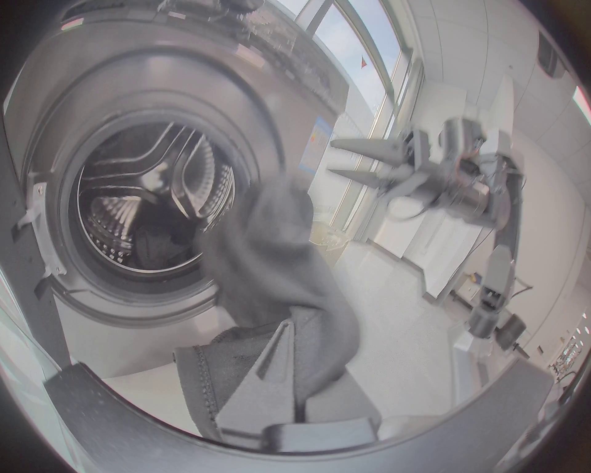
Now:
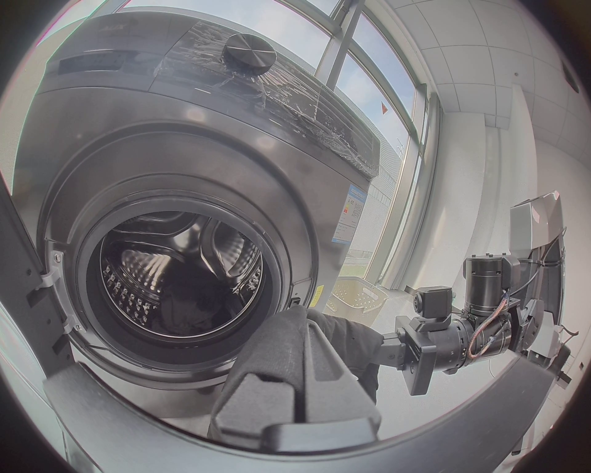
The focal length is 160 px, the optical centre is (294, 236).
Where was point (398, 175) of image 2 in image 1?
[369, 131]
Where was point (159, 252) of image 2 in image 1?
[131, 194]
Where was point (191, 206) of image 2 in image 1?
[176, 118]
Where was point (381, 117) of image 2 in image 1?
[360, 72]
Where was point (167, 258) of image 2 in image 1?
[138, 201]
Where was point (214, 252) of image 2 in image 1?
[184, 191]
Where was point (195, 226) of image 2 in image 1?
[164, 165]
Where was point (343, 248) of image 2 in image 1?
[309, 177]
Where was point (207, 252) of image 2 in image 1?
[177, 192]
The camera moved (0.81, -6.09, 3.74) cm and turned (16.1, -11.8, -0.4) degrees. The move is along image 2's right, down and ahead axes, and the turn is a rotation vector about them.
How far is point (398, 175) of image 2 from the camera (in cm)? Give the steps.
Match in image 1: (369, 131)
Lens distortion: too large to triangulate
Depth: about 165.5 cm
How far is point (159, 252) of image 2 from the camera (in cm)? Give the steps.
Match in image 1: (131, 194)
Lens distortion: too large to triangulate
Depth: about 36.8 cm
